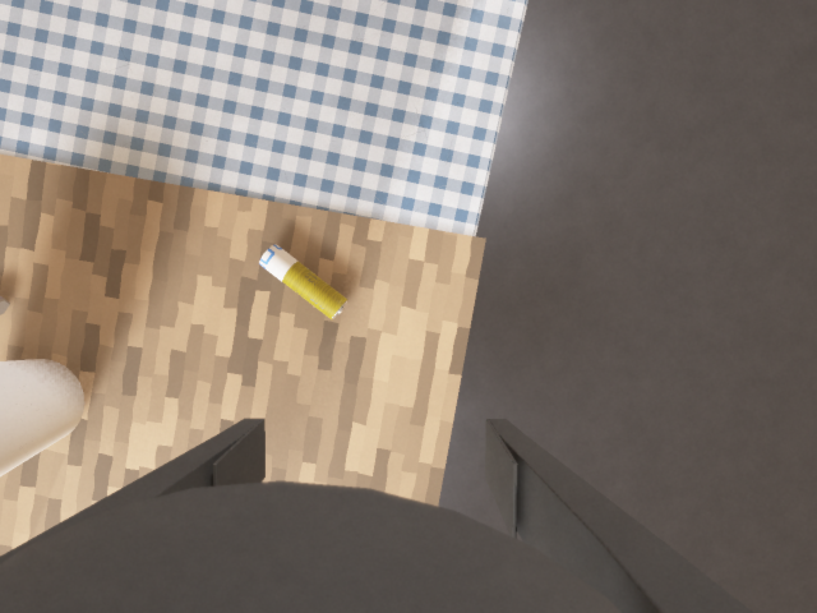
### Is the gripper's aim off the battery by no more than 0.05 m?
No

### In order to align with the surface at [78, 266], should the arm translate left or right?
Left

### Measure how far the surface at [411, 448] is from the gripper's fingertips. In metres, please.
0.10 m

